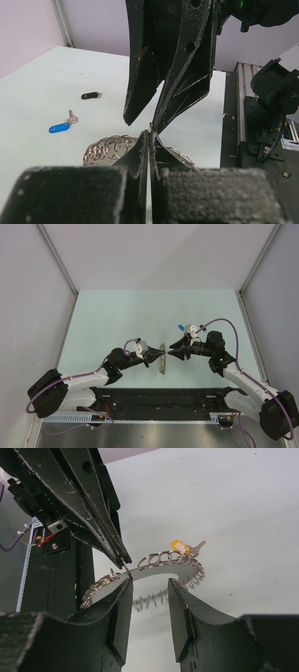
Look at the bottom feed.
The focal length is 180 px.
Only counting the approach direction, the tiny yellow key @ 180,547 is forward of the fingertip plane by 19.2 cm.
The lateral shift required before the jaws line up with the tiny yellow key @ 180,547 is 6.3 cm right.
